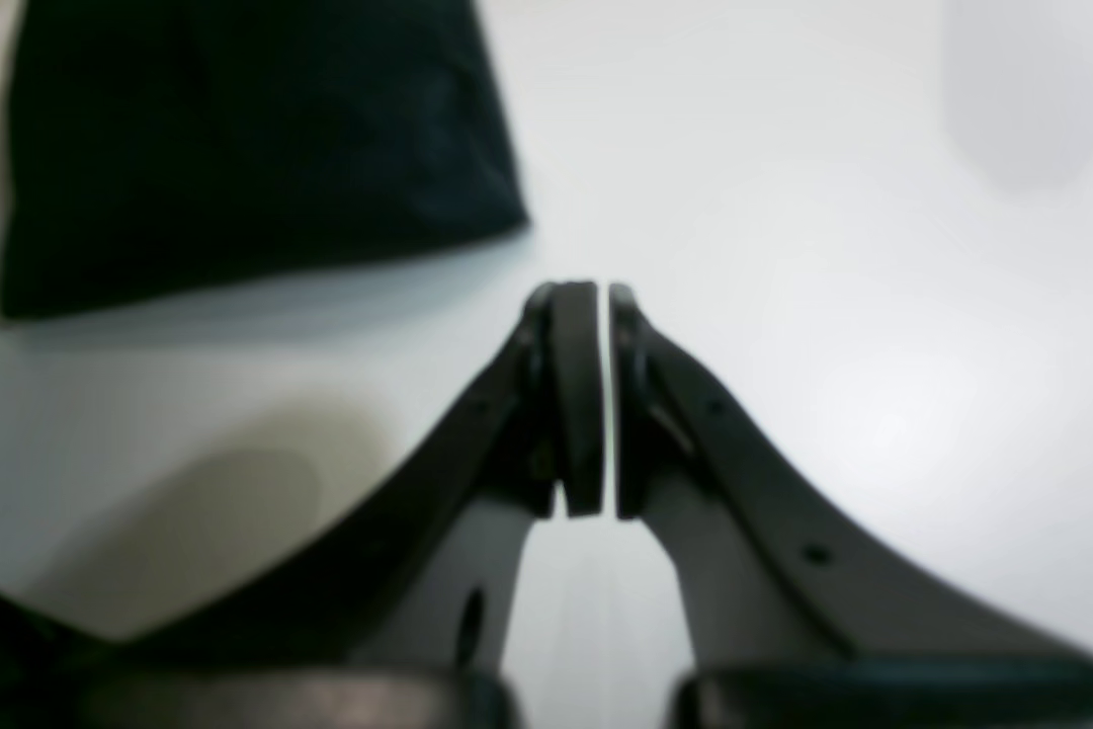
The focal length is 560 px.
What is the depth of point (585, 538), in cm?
17.3
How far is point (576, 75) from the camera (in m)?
0.216
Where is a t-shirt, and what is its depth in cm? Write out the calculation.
Location: (256, 143)
Opposite edges: (9, 159), (512, 159)
Size in the image = 512 - 9 = 503 px
Actual size: about 16.9 cm
Depth = focal length * actual size / size in the image = 560 * 16.9 / 503 = 18.8 cm
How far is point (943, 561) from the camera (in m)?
0.184
